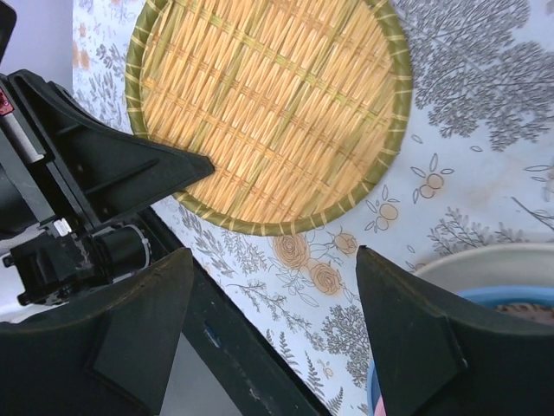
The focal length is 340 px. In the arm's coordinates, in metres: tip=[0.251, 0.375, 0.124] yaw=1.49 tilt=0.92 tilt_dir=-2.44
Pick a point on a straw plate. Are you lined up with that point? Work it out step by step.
Straw plate: pixel (289, 91)
Where the gripper would land if lowered vertically: (388, 207)
Gap right in the image ~ -0.055 m
Gap up in the image ~ 0.074 m
Image right, in the arm's axes = (cos(yaw), sin(yaw)) = (cos(1.49), sin(1.49)) = (0.081, 0.997)
Image up, in the arm's axes = (-sin(yaw), cos(yaw)) = (-0.997, 0.081)
Move = gap right * image right + gap up * image up = -0.055 * (0.081, 0.997) + 0.074 * (-0.997, 0.081) = (-0.078, -0.049) m
New position = tip + move = (0.251, 0.375) + (-0.078, -0.049) = (0.173, 0.326) m
Length of the move = sqrt((-0.078)**2 + (-0.049)**2) = 0.092 m
Lined up (within 0.02 m)? 0.092 >= 0.02, so no
